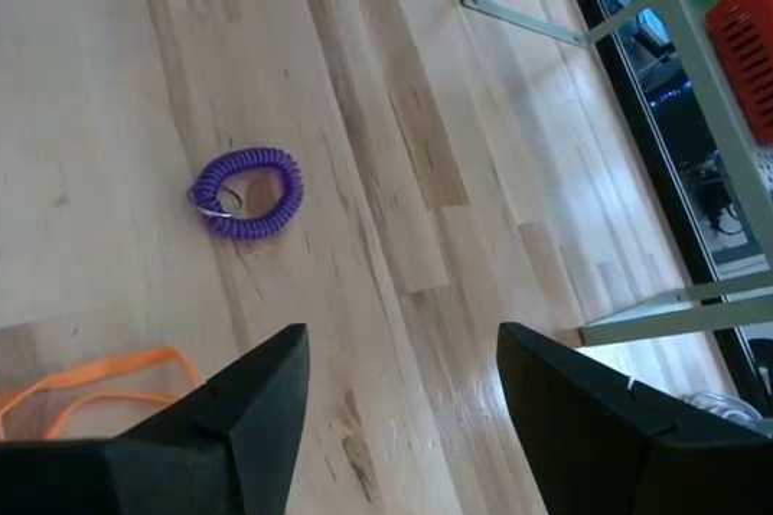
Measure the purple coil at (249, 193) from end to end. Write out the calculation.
Actual span ≈ 4.2 cm
Edges: (230, 153), (270, 235)
Apparent span = √((270 − 230)² + (235 − 153)²) = 91 px
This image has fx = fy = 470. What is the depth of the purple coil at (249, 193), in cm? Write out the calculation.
Depth = focal length × actual span ÷ apparent span = 470 × 4.2 ÷ 91 = 21.7 cm
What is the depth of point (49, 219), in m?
0.172
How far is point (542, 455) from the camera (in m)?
0.085
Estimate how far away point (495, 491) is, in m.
0.258
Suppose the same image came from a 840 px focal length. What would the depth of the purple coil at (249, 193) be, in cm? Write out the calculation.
Depth = focal length × actual span ÷ apparent span = 840 × 4.2 ÷ 91 = 38.8 cm
